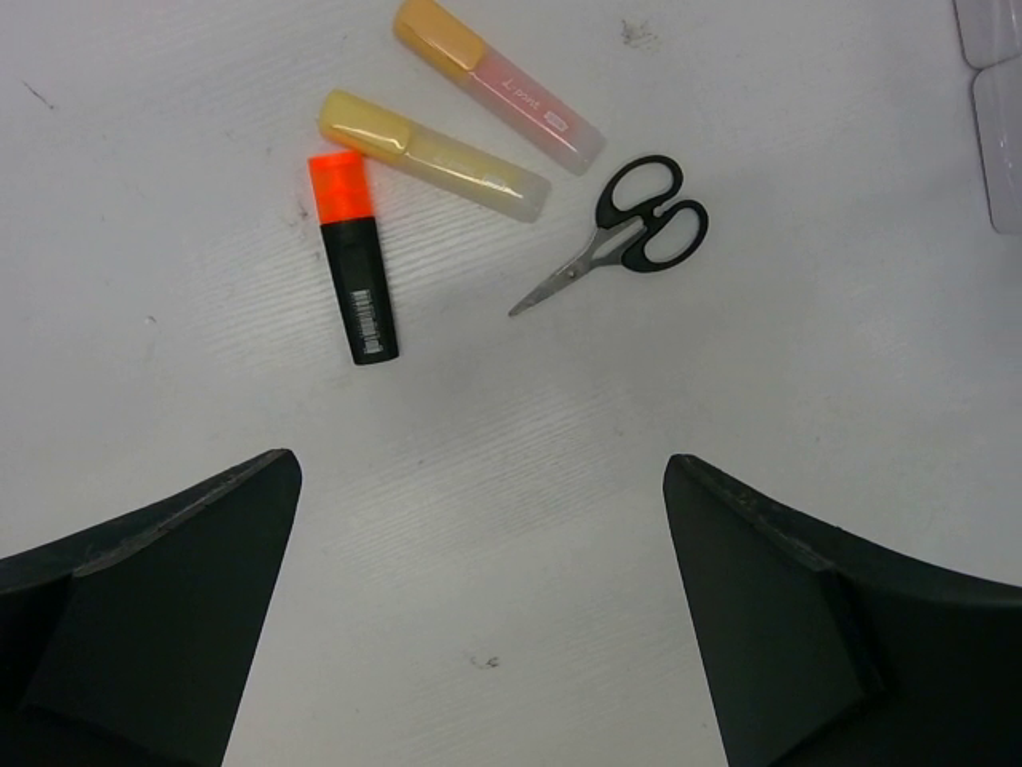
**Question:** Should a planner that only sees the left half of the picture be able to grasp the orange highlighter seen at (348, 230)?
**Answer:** yes

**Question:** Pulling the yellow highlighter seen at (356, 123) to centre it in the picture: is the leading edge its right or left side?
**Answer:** right

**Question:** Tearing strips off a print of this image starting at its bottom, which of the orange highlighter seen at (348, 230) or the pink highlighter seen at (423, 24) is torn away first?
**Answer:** the orange highlighter

